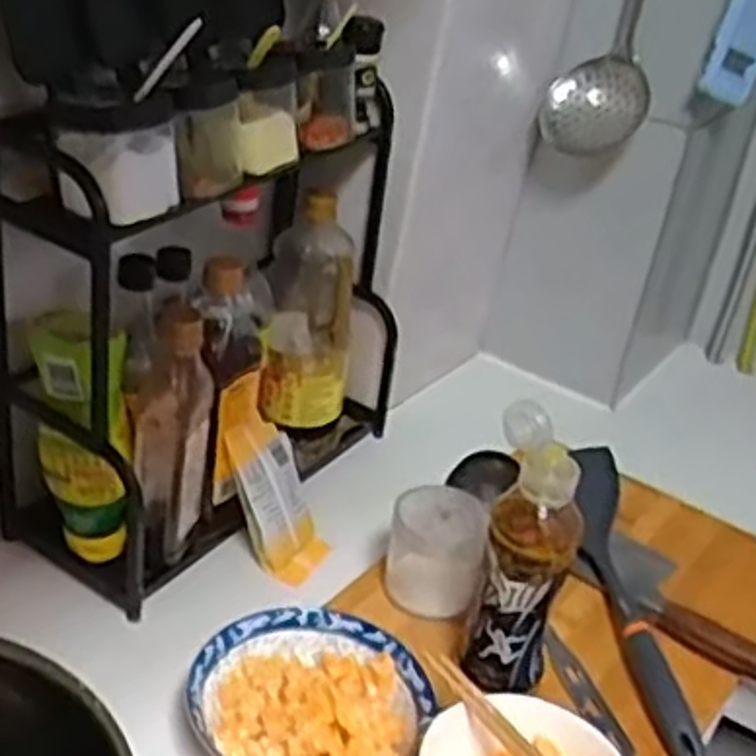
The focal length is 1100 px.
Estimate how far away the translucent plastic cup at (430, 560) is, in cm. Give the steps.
Endpoints: (436, 484), (436, 620)
Real size ≈ 11.7 cm
Size in pixels = 620 - 484 = 136 px
Depth = focal length × real size / size in pixels = 1100 × 11.7 / 136 = 94.6 cm
